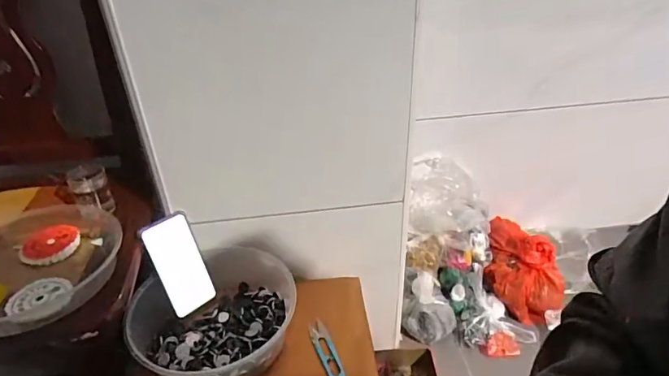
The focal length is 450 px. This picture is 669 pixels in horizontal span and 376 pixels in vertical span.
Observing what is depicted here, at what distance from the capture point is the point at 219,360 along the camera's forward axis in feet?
2.080

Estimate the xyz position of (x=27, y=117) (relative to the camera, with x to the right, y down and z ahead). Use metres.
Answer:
(-0.541, -0.125, 0.807)

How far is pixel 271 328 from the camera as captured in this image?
0.683 m

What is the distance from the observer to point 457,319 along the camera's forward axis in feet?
3.296

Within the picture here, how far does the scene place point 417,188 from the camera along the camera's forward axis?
42.81 inches

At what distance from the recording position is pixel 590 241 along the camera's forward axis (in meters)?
1.110

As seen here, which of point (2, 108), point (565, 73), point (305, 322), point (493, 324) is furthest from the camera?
point (565, 73)

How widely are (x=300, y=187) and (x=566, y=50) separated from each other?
2.408 feet

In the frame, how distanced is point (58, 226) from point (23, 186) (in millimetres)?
227

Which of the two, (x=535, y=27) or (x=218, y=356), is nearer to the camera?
(x=218, y=356)

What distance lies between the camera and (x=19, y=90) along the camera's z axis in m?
0.786

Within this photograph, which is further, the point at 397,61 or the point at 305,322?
the point at 397,61

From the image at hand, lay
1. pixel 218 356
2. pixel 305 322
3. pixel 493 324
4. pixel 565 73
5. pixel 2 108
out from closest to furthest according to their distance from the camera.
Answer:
pixel 218 356 → pixel 305 322 → pixel 2 108 → pixel 493 324 → pixel 565 73

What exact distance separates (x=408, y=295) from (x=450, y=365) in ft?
0.550

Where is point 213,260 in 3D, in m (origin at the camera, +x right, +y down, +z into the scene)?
(-0.201, 0.120, 0.756)

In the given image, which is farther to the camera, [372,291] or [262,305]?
[372,291]

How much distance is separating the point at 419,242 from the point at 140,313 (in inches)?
24.52

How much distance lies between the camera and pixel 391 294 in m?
0.859

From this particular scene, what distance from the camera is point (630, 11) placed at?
0.998 m

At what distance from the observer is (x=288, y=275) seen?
0.736 metres

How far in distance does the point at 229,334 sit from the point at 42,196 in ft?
1.300

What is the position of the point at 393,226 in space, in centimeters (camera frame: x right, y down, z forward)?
(10.4, 6.7, 79.2)

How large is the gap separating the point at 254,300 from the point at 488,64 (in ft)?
2.525
